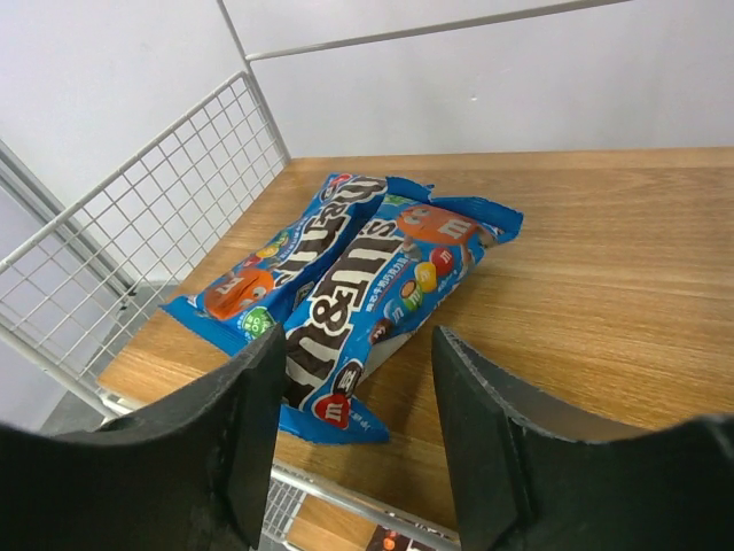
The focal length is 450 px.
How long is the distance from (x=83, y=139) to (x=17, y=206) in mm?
170

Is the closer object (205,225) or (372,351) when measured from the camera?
(372,351)

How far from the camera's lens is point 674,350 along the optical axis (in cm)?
14.0

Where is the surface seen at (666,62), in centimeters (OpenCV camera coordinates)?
(24.4, -17.3, 35.8)

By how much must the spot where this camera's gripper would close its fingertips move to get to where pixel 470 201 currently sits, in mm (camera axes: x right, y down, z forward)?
(44, -51, 31)

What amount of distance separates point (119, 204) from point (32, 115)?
141 mm

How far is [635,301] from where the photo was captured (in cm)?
15.7

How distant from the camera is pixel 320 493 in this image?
150 mm

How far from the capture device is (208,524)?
0.075 metres

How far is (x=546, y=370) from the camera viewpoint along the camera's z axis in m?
0.148

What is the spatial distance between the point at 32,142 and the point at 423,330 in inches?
24.85

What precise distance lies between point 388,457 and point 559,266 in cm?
9.9

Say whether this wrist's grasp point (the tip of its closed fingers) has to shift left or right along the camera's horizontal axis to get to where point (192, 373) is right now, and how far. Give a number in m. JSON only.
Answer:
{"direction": "left", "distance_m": 0.074}

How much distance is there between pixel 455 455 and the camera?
0.114 metres

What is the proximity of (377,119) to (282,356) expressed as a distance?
36.4 centimetres

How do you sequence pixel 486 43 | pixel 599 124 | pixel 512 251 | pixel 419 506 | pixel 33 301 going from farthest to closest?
pixel 33 301 → pixel 599 124 → pixel 486 43 → pixel 512 251 → pixel 419 506

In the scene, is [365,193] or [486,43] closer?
[365,193]

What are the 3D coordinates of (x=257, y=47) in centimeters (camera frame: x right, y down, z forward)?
(-10.4, -22.2, 43.1)

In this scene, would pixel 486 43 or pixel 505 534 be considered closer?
pixel 505 534

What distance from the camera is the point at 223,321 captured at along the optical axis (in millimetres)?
181

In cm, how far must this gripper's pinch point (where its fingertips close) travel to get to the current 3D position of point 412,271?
2.9

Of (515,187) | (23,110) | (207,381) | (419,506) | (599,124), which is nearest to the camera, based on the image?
(207,381)

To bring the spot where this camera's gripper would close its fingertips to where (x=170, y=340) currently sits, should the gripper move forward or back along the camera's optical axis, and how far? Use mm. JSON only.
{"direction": "forward", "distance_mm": 66}

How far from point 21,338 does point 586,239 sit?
0.238 meters

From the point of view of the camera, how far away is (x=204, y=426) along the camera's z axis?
0.075m

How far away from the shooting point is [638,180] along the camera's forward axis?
7.85 inches

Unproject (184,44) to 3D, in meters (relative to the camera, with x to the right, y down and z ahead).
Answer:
(-0.175, -0.224, 0.428)
